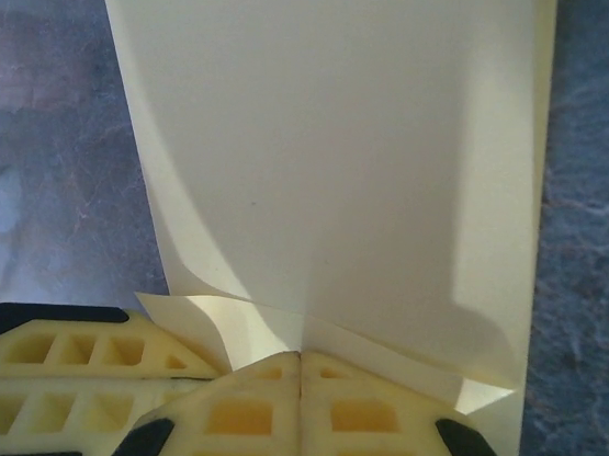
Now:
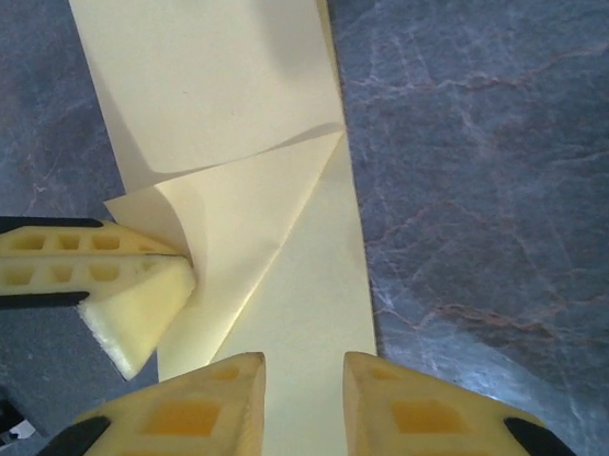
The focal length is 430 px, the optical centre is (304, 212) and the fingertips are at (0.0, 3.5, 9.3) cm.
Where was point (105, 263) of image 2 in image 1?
[117, 393]
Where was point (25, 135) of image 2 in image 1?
[68, 150]
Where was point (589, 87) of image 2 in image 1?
out of view
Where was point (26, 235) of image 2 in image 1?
[32, 334]
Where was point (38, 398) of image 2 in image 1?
out of view
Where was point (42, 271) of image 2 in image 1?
[32, 405]
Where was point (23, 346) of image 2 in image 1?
out of view
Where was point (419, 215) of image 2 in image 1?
out of view
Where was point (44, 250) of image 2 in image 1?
[46, 364]
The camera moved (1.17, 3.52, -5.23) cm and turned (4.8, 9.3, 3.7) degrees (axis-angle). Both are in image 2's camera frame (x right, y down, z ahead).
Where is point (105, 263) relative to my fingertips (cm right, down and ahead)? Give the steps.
In image 1: (117, 393)
Lens distortion: small
With the camera's turn undone = (117, 393) rotated by (-4.8, -9.3, -3.7) degrees = (32, 472)
Shift in y = 472 - 263 = 209 px
Pixels from centre = 472 - 212 = 260 px
Depth = (focal length * move down - pixels from centre * move ahead) / shift = (430 * 3.52 - 260 * (-5.23)) / 209 = (1513.6 - (-1359.8)) / 209 = 2873.4 / 209 = 13.7 cm
Right of the camera = (x - centre x) * depth / focal length = (105 - 304) * 13.7 / 430 = -6.3 cm
Down from the camera = (y - centre y) * depth / focal length = (263 - 212) * 13.7 / 430 = 1.6 cm
From the fingertips = (right, down, depth) - fingertips = (-6.3, 1.6, 13.7) - (0.0, 3.5, 9.3) = (-6.3, -1.9, 4.4) cm
Between the fingers? no
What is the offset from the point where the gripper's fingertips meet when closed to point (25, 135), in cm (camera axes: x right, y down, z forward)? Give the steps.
In image 1: (68, 150)
Lens distortion: small
With the camera's turn undone = (68, 150) rotated by (-4.8, -9.3, -3.7) degrees = (-33, 201)
Shift in y = 201 - 135 = 66 px
Pixels from centre = 201 - 212 = -11 px
Depth = (focal length * move down - pixels from centre * move ahead) / shift = (430 * 3.52 - (-11) * (-5.23)) / 66 = (1513.6 - 57.53) / 66 = 1456.07 / 66 = 22.1 cm
Right of the camera = (x - centre x) * depth / focal length = (25 - 304) * 22.1 / 430 = -14.3 cm
Down from the camera = (y - centre y) * depth / focal length = (135 - 212) * 22.1 / 430 = -4.0 cm
From the fingertips = (right, down, depth) - fingertips = (-14.3, -4.0, 22.1) - (0.0, 3.5, 9.3) = (-14.3, -7.5, 12.8) cm
Between the fingers? no
